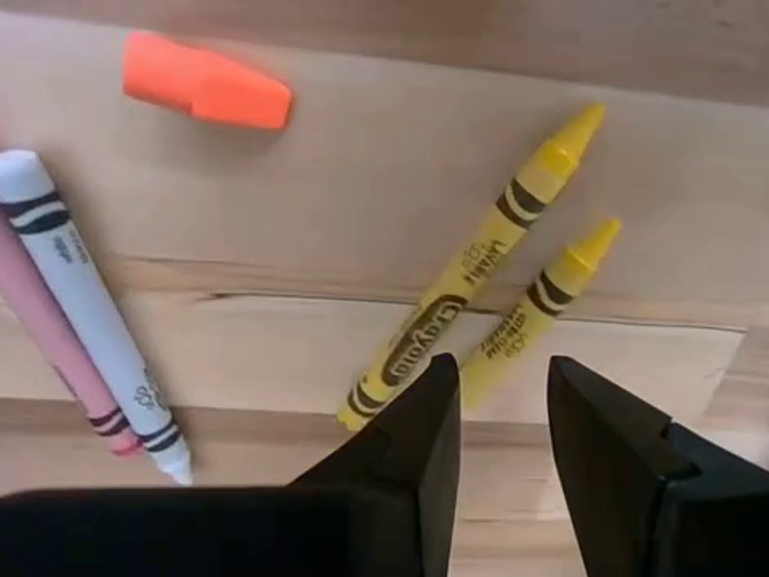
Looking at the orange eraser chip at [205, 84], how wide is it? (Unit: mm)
11 millimeters
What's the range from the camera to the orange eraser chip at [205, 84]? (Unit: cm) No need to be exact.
8 centimeters
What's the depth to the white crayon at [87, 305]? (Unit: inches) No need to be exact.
4 inches
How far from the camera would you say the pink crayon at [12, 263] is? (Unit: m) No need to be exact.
0.10 meters
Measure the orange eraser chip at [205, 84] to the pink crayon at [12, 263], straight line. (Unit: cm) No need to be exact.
5 centimeters
